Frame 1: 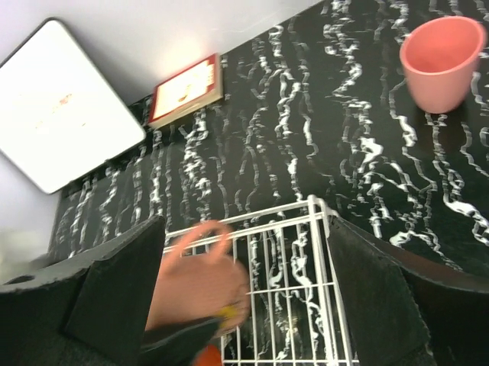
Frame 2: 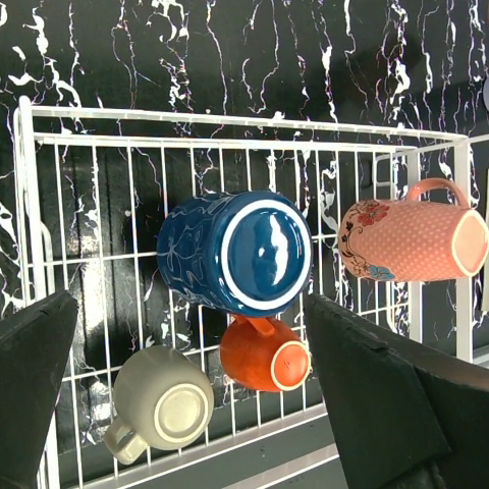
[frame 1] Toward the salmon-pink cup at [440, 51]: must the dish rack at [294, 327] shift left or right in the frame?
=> right
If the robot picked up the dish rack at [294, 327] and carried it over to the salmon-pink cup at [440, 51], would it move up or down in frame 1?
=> up
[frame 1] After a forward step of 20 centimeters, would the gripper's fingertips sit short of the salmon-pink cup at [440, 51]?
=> Yes.
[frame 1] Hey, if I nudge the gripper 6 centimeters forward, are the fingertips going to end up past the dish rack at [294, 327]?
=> Yes.
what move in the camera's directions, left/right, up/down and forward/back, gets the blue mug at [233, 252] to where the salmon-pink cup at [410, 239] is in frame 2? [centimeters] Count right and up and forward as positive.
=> [15.7, 0.9, 8.7]
